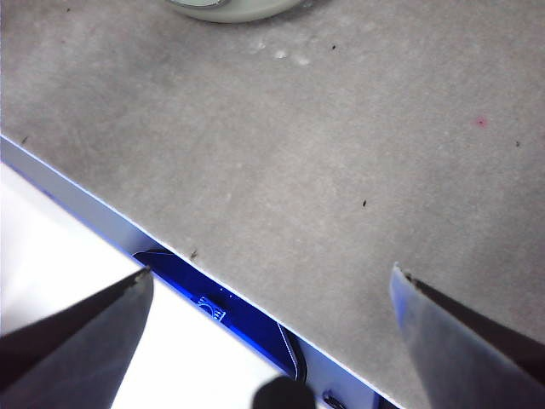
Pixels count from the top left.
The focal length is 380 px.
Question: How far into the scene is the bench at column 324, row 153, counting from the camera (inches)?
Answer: 14.3in from the camera.

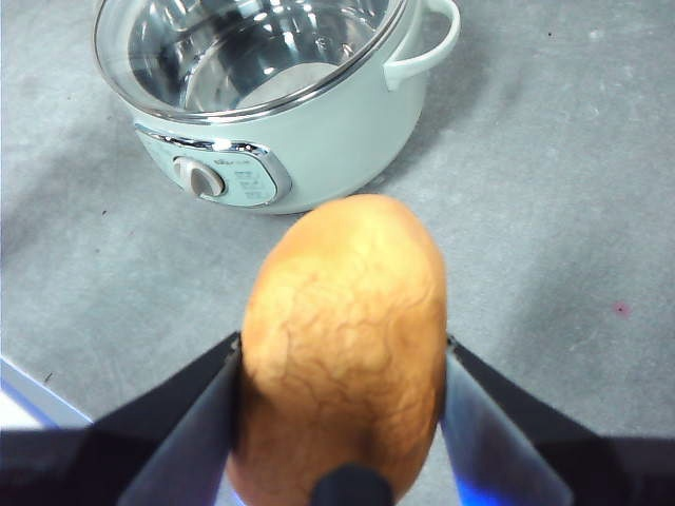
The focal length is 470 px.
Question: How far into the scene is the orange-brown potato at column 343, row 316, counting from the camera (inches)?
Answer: 3.8in from the camera.

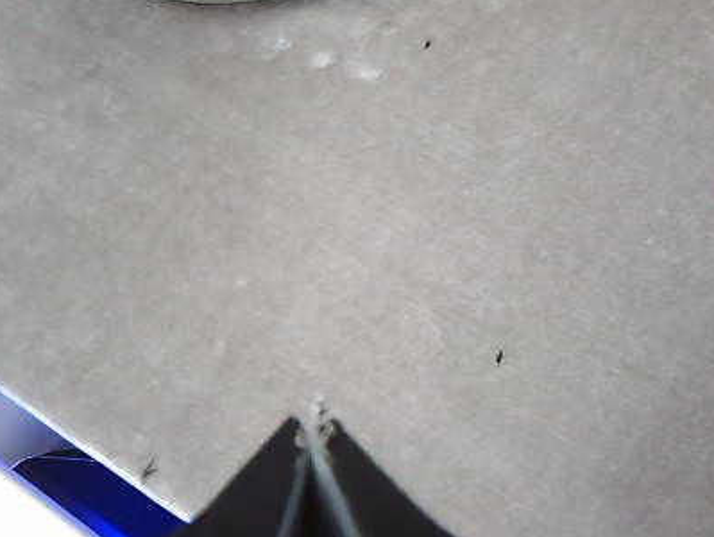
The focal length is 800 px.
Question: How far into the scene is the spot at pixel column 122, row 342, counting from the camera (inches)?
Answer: 14.6in from the camera.

